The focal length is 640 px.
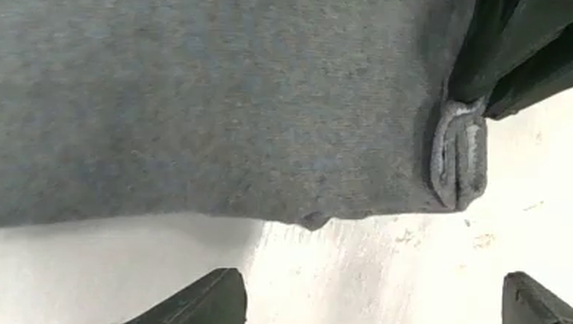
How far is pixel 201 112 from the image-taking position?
21.8 cm

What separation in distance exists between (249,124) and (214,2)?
0.135 feet

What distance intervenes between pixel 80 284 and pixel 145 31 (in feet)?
0.274

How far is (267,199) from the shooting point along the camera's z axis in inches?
8.98

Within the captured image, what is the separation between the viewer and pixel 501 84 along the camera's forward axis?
0.733 ft

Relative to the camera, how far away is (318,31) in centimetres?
22.8

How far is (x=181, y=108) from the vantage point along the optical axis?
217 millimetres

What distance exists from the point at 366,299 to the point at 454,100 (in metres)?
0.084

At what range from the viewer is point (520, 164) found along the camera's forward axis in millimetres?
264

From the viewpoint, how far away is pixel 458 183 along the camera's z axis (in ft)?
0.802

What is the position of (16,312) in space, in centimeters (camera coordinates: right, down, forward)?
(-8.3, 4.7, 21.1)

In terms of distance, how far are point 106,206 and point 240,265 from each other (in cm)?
4.9

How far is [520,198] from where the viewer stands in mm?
265

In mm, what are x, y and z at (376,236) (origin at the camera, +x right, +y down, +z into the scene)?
(35, 29, 245)

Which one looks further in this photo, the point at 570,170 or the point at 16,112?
the point at 570,170

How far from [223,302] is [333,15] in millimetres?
128

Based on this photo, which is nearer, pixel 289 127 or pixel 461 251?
pixel 289 127

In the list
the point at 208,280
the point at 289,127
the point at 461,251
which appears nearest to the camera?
the point at 208,280

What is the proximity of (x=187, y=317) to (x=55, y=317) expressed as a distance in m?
0.117

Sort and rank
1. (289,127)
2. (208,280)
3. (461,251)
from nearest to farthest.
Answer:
(208,280) → (289,127) → (461,251)

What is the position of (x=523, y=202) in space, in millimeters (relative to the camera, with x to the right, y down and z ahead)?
(103, 17, 265)

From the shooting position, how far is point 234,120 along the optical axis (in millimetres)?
222

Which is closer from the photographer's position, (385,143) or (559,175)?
(385,143)
